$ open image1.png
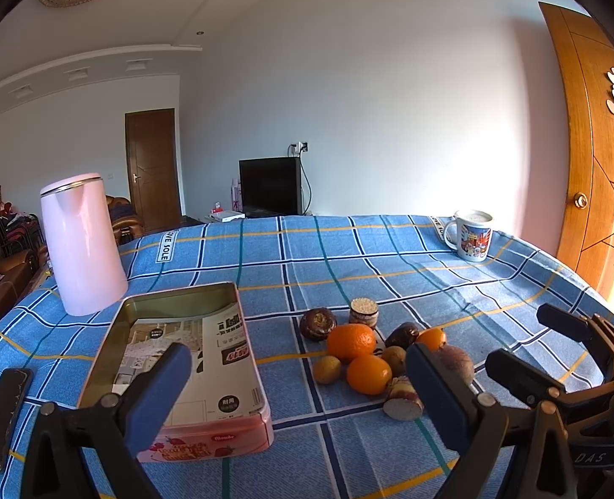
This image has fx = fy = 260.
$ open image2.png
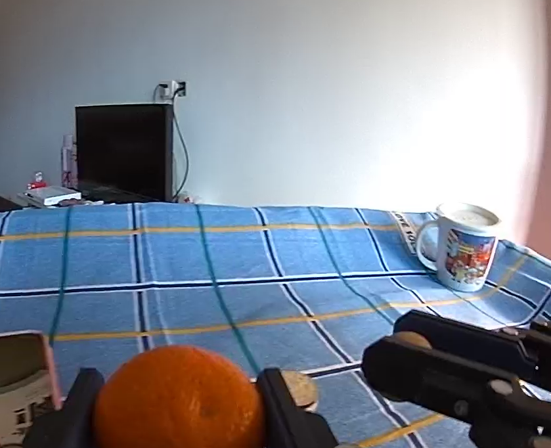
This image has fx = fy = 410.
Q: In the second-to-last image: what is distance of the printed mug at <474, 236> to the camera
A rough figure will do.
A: Approximately 46 centimetres
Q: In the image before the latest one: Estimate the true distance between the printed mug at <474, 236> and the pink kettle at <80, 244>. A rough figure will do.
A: Approximately 71 centimetres
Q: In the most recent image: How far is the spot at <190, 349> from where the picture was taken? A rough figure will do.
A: Approximately 10 centimetres
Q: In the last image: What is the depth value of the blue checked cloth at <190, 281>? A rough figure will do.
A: Approximately 40 centimetres
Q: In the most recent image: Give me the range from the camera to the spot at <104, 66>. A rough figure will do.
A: Approximately 203 centimetres
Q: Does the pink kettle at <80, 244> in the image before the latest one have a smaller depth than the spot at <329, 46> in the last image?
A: Yes
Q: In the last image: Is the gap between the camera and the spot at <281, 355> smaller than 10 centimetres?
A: No
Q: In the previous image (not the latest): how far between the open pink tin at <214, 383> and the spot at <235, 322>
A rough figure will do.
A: Approximately 9 centimetres
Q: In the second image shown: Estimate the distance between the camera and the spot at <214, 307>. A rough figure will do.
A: Approximately 36 centimetres
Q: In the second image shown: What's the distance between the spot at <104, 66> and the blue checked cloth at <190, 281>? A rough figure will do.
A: Approximately 209 centimetres
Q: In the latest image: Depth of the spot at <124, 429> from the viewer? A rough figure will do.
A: Approximately 8 centimetres
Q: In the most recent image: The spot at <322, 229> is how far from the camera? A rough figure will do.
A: Approximately 52 centimetres
